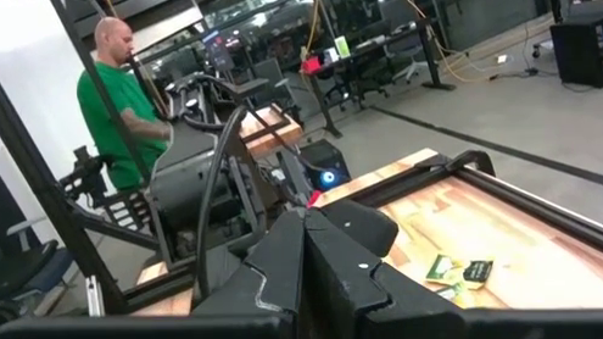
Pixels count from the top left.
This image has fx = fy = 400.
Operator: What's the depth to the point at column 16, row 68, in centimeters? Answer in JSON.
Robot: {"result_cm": 329.8}
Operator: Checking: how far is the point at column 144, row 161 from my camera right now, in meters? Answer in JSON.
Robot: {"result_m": 1.841}
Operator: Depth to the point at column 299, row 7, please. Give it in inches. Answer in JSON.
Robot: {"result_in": 186.3}
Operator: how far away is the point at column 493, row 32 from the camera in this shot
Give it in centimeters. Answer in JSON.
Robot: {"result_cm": 514.6}
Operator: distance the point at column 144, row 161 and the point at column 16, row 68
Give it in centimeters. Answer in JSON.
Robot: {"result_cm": 245.9}
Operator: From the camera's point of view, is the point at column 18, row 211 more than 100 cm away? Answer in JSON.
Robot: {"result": true}
